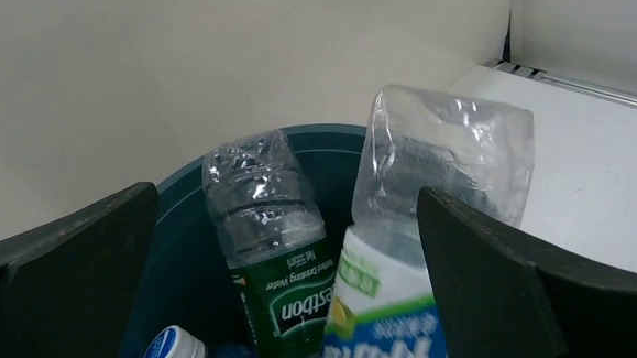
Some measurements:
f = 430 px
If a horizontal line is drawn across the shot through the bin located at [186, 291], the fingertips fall above it.
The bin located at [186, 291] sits 7.3 in from the gripper's fingertips.
